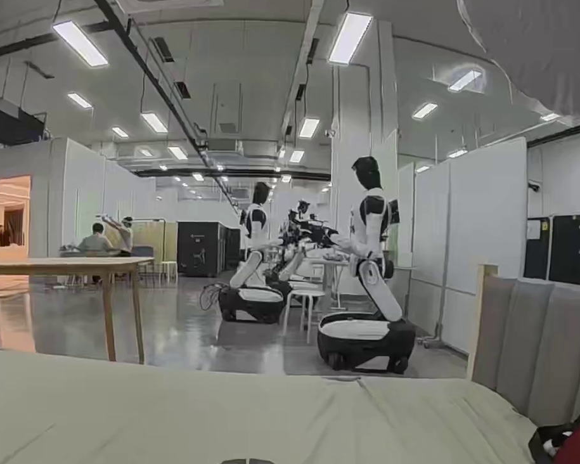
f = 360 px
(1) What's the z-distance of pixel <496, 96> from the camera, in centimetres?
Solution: Approximately 741.3cm.
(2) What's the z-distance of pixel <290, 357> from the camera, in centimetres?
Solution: Approximately 268.2cm.
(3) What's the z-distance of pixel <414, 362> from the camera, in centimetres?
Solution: Approximately 265.6cm.
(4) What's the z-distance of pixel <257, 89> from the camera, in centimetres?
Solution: Approximately 862.2cm.
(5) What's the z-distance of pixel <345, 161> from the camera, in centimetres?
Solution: Approximately 613.7cm.
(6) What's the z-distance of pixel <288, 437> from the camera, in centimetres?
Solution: Approximately 64.1cm.
